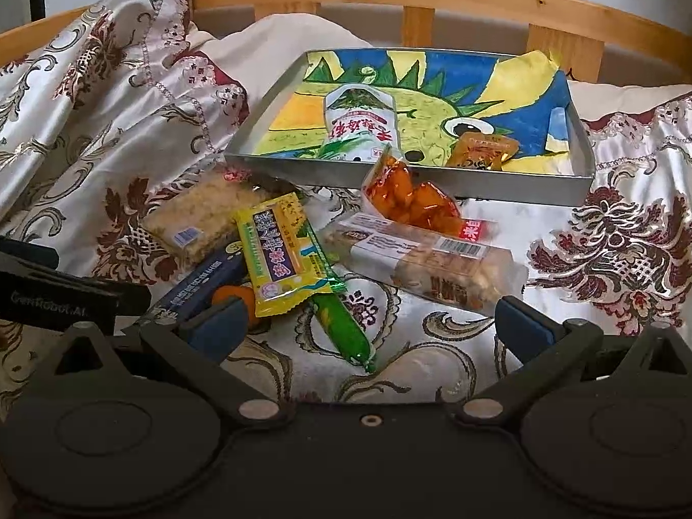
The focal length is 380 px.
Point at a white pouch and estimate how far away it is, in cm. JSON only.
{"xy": [360, 127], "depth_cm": 38.5}
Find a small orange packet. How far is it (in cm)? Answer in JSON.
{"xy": [480, 150], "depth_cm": 36.7}
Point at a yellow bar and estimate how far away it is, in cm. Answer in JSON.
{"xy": [278, 254], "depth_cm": 24.8}
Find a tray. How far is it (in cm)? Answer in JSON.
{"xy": [580, 156], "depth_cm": 33.2}
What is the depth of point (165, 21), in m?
0.500
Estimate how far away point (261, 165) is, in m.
0.353
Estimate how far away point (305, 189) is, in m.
0.347
